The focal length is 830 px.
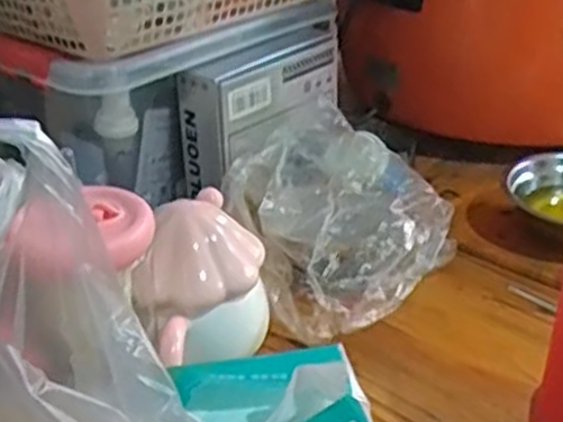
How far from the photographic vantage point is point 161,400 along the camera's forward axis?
357mm

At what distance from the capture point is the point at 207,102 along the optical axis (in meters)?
0.664

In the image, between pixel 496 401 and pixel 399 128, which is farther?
pixel 399 128

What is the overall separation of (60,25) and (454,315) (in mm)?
366

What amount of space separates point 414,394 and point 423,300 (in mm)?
105

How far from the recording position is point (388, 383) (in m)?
0.555

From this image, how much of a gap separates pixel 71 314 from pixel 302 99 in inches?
15.47

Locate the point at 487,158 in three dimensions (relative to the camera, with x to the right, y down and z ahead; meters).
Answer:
(0.220, -0.056, 0.899)

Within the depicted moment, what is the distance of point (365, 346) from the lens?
58.5 centimetres

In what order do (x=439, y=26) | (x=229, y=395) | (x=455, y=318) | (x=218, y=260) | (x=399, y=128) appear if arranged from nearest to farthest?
(x=229, y=395) < (x=218, y=260) < (x=455, y=318) < (x=439, y=26) < (x=399, y=128)

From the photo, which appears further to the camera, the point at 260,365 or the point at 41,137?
the point at 260,365

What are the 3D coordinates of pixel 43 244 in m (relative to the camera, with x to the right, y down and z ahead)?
(-0.108, 0.015, 0.374)

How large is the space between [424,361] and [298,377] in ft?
0.562

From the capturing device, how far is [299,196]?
66.2 cm

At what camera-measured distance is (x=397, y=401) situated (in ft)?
1.771

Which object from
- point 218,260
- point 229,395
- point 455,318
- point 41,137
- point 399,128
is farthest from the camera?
point 399,128

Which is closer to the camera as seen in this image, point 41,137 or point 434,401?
point 41,137

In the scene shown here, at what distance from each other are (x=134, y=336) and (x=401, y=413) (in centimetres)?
23.4

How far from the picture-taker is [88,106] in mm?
658

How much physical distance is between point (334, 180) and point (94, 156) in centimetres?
20.1

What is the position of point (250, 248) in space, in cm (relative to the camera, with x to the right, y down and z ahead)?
(-2.2, 2.6, 57.1)

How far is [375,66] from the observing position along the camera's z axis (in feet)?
2.780

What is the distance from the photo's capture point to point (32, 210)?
0.364m
